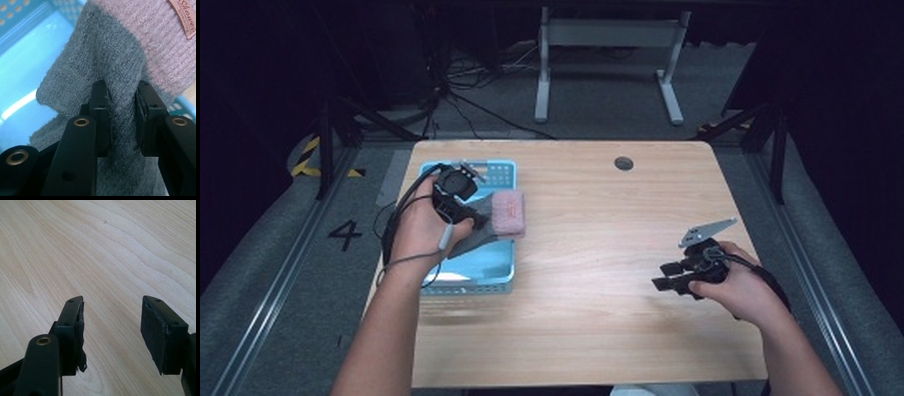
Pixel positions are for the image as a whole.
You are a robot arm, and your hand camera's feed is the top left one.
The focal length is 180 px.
### Of the point at (13,108) and the grey-and-pink knit sock located at (148,49), is the latter farther from the camera?
no

### Camera-to-point at (127,112) range in mm?
94

### Find the distance between the point at (150,47) and the camera. (Unit: mm)
96

